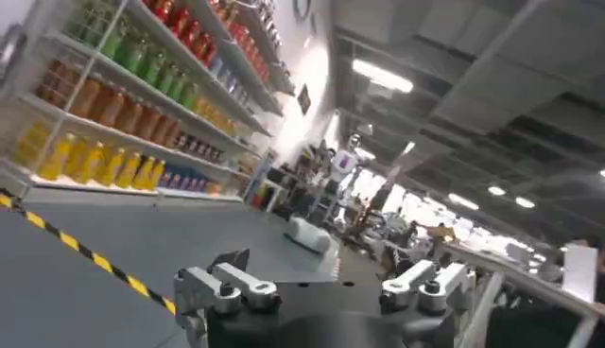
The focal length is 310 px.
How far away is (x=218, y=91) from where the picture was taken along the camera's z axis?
106.06 inches

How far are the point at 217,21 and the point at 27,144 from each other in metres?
1.324

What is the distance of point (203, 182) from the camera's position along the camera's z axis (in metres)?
3.454

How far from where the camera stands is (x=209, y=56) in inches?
90.83

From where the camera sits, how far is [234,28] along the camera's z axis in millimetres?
2532

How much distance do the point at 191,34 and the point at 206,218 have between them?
1635mm

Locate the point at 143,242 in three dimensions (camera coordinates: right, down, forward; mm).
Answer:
(-882, 337, 1684)

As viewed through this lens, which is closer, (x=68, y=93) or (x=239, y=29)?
(x=68, y=93)

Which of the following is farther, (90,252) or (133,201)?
(133,201)

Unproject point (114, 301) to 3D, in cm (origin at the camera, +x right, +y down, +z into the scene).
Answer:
(-65.2, 41.1, 105.5)

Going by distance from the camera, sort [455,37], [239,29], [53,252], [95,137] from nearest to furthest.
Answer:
[53,252]
[95,137]
[239,29]
[455,37]

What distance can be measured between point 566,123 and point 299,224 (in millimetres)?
4247

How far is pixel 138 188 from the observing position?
7.384 ft

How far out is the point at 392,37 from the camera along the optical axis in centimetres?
543.6

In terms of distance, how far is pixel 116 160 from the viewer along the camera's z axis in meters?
1.889

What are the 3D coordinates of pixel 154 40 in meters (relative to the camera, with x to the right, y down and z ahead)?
(-0.911, -0.839, 1.863)

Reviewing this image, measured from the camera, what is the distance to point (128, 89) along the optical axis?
1.837 metres

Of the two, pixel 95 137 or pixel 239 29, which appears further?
pixel 239 29

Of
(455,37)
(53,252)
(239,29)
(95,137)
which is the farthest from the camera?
(455,37)

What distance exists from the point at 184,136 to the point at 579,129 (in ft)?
17.719

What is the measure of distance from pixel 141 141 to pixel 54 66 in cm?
59.5

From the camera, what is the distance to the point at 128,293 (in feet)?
3.729

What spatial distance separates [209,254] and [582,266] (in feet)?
7.101
